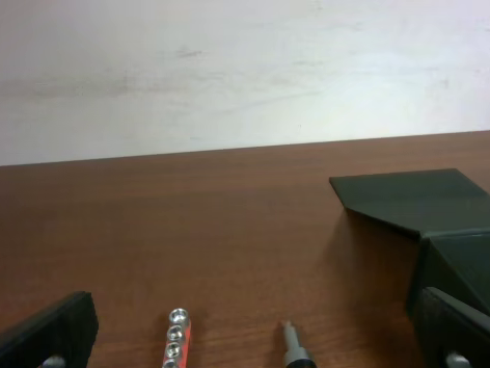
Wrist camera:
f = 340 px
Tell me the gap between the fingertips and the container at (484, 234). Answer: about 255 mm
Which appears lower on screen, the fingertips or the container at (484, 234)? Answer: the fingertips
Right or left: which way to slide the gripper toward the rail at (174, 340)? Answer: left
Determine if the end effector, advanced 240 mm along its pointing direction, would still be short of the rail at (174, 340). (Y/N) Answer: N
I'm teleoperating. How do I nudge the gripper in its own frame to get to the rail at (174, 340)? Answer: 61 mm left, 142 mm down and 106 mm forward
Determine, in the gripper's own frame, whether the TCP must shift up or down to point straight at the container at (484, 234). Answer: down
